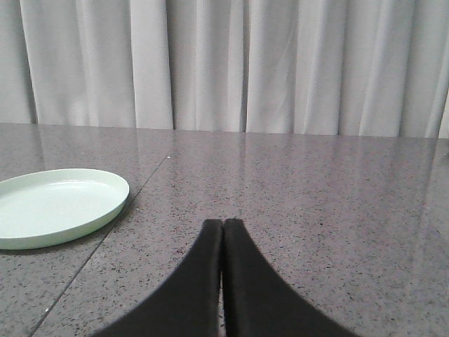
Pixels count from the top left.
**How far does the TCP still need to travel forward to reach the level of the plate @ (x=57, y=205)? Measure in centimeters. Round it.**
29 cm

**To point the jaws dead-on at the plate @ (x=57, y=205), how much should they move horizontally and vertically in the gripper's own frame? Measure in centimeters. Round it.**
Left by 20 cm; down by 14 cm

